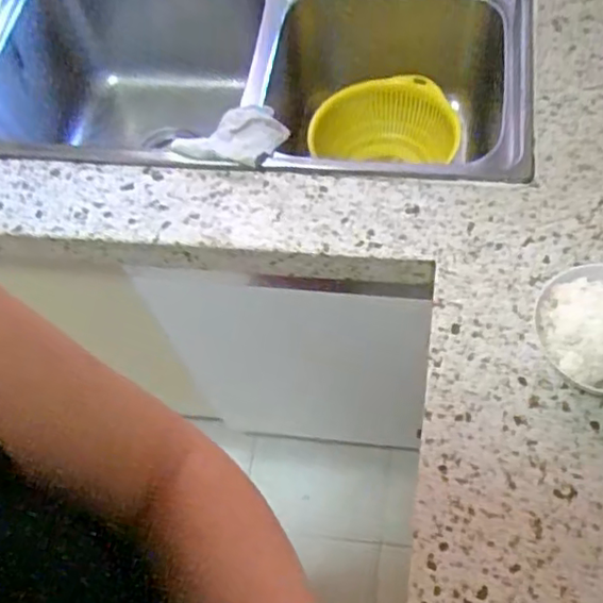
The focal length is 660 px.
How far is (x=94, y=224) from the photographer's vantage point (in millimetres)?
787

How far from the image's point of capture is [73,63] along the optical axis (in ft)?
3.755

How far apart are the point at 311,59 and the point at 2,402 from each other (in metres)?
0.888

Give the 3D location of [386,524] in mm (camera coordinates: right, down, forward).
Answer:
(177, 464, 1334)

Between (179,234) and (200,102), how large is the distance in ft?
1.528

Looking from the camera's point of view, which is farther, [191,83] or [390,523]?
[390,523]

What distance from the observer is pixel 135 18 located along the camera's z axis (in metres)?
1.096

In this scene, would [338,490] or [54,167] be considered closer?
[54,167]

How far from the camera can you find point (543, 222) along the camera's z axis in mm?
719

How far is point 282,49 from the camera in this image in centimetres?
105.1

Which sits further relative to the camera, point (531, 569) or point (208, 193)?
point (208, 193)

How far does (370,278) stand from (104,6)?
2.180 ft

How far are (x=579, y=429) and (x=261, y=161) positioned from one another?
18.29 inches

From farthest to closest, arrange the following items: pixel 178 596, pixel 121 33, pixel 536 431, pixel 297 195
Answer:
pixel 121 33
pixel 297 195
pixel 536 431
pixel 178 596

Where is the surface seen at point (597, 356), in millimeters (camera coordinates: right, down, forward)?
(261, 49, 566)

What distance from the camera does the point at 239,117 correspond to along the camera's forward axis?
33.53 inches

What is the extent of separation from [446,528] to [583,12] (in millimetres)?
687

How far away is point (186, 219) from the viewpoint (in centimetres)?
77.5

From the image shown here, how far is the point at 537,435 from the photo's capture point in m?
0.605

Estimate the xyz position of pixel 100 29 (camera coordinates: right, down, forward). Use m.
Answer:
(-0.314, -0.426, 1.113)

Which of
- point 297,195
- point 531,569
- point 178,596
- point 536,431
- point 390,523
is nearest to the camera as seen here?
point 178,596

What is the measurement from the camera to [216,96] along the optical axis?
1139mm

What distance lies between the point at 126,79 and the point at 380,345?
0.615m
